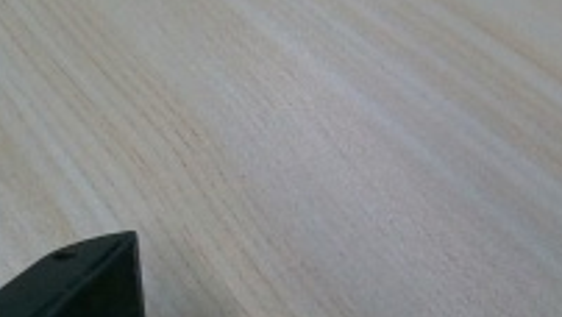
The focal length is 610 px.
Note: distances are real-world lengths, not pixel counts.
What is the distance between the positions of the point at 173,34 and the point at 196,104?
0.065 feet

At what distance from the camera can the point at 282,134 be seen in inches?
4.69

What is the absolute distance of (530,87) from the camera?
0.118 meters

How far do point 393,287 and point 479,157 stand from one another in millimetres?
31

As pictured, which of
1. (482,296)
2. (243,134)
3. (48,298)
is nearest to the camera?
(48,298)

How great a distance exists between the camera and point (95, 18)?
0.142 metres

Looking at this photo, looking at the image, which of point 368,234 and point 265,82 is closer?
point 368,234

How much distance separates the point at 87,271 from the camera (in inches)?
2.90

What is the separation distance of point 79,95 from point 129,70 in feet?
0.036

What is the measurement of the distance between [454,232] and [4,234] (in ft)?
0.264

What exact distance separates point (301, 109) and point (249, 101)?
1.1 cm

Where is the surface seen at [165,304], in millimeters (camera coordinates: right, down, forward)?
(-19, 25, 103)

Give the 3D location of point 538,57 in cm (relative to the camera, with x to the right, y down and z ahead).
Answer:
(5.4, -2.1, 12.2)

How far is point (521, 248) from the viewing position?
0.329 ft

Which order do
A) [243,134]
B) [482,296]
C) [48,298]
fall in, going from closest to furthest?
[48,298] < [482,296] < [243,134]

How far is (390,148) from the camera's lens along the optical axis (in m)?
0.115

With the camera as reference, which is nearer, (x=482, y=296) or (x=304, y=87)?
(x=482, y=296)

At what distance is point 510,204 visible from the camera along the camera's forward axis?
0.105 meters

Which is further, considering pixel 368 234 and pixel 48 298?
pixel 368 234

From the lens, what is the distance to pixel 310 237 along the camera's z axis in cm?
10.7

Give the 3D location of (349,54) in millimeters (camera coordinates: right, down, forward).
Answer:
(15, -22, 128)

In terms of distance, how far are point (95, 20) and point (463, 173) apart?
8.6cm

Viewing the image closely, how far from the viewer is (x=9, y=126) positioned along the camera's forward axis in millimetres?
129
